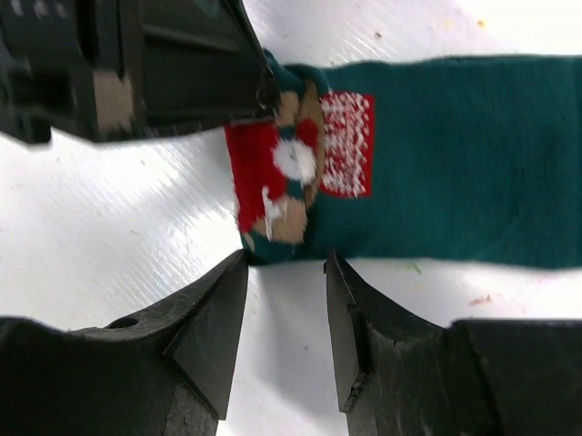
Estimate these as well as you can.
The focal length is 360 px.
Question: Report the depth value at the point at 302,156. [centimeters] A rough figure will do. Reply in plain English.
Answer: Close to 15 cm.

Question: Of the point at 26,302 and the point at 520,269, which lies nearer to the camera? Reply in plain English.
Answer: The point at 520,269, I think.

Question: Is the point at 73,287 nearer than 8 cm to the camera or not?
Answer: no

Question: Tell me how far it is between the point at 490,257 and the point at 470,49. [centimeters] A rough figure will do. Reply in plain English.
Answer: 9 cm

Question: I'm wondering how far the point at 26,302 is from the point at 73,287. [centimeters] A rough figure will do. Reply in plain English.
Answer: It comes to 3 cm.

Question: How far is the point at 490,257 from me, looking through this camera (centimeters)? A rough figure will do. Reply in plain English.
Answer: 15 cm from the camera.

